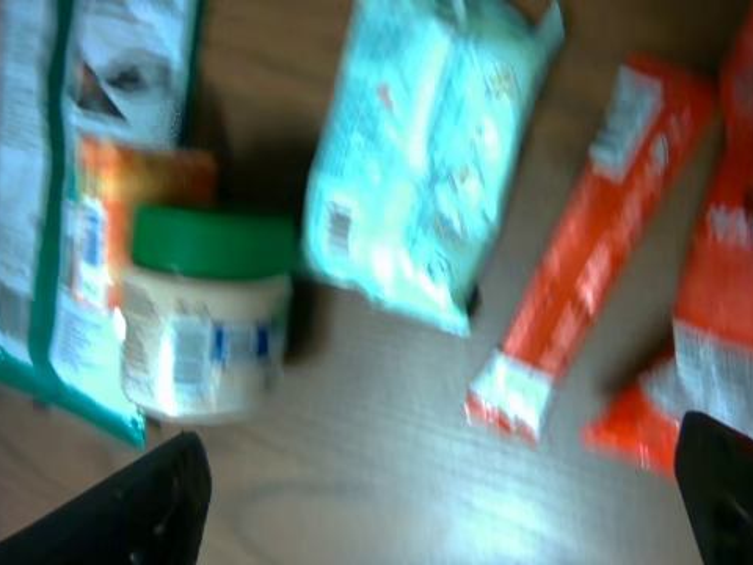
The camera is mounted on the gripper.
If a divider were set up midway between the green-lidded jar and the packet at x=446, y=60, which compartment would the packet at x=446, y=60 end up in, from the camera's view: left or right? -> right
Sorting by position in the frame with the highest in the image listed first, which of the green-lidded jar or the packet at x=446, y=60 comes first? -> the packet
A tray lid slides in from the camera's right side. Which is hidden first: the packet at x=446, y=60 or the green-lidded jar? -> the packet
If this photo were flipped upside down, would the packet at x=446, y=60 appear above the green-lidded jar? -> no
